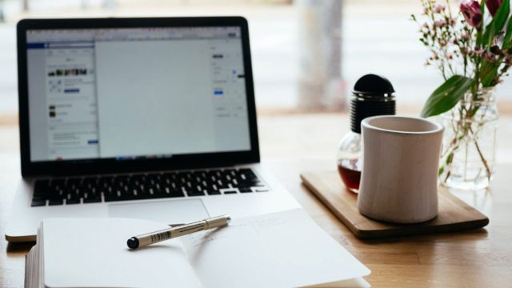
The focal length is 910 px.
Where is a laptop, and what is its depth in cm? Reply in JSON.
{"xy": [138, 122], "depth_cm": 117.4}
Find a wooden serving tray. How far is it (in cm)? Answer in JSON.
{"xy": [376, 229], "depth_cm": 98.2}
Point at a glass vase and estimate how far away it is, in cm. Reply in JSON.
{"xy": [470, 142], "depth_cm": 110.9}
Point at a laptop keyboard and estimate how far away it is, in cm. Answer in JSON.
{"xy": [145, 186], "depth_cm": 110.3}
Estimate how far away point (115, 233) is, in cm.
88.6
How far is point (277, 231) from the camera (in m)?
0.935
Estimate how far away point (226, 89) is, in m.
1.195
